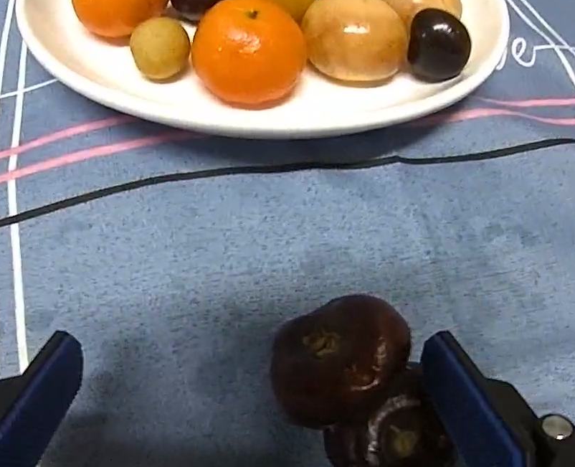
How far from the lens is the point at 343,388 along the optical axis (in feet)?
0.370

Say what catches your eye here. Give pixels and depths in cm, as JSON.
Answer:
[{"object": "blue cloth", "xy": [179, 244], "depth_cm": 15.3}, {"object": "plate", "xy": [487, 43], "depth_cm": 17.7}, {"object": "oranges", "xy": [249, 50], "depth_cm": 14.8}]

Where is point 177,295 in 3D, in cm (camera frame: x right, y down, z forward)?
(-3.7, 2.1, 14.6)

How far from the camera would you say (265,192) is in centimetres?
16.4

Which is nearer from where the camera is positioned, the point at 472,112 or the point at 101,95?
the point at 101,95

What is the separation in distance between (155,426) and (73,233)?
0.251ft

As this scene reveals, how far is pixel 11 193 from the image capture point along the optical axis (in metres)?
0.153

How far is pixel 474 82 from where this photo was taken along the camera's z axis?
0.510ft

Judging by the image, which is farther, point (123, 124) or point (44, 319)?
point (123, 124)

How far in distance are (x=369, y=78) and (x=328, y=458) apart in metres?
0.145

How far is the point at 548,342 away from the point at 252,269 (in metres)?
0.118

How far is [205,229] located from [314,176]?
0.152ft

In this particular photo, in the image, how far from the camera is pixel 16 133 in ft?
0.543

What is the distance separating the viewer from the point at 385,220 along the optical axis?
0.164 meters

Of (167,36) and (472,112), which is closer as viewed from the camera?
(167,36)

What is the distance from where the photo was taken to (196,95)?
0.170m

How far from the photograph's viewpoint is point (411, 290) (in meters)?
0.154

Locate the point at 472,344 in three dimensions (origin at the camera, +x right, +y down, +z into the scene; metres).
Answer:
(0.067, 0.040, 0.146)
